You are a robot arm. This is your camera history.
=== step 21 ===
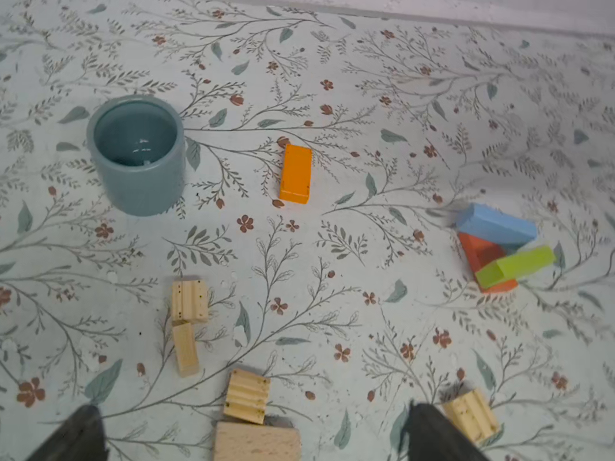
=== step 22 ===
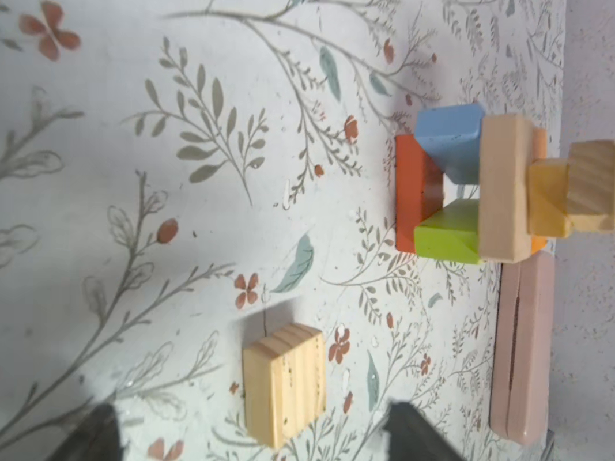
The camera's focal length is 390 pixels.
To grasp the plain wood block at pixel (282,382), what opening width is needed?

Approximately 32 mm

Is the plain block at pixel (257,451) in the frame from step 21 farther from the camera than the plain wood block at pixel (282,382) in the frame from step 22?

Yep

